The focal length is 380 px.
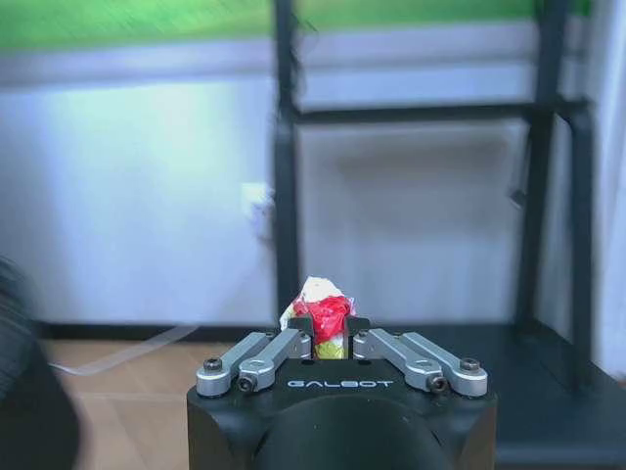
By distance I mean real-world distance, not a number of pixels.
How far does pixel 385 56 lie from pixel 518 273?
56.1cm

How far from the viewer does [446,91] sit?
0.85 metres

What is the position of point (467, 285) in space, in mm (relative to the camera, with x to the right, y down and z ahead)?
(388, 117, 937)

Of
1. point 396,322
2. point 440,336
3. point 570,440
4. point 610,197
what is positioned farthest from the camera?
point 396,322

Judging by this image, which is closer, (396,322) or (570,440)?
(570,440)

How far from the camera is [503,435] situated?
555 millimetres

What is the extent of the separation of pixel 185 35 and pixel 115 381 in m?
0.82

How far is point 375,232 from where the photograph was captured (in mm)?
934

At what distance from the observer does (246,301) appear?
3.313 feet

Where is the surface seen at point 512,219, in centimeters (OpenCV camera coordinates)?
(47.5, -4.2, 89.2)

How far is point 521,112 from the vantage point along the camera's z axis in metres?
0.68

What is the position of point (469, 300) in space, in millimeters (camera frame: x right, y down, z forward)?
(395, 154, 944)

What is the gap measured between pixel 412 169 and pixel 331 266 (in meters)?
0.30

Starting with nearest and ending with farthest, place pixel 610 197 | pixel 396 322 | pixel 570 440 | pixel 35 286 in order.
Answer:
pixel 570 440 < pixel 610 197 < pixel 396 322 < pixel 35 286

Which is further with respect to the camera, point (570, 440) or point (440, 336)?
point (440, 336)

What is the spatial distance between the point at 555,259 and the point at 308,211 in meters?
0.57

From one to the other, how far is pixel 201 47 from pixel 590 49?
32.46 inches

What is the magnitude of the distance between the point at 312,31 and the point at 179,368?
85.4cm

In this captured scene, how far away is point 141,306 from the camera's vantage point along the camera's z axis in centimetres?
105.0

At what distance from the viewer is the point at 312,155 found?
0.91 m

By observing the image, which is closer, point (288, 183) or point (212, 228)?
point (288, 183)

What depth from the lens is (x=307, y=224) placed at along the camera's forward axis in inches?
36.56

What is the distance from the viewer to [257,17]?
862 mm
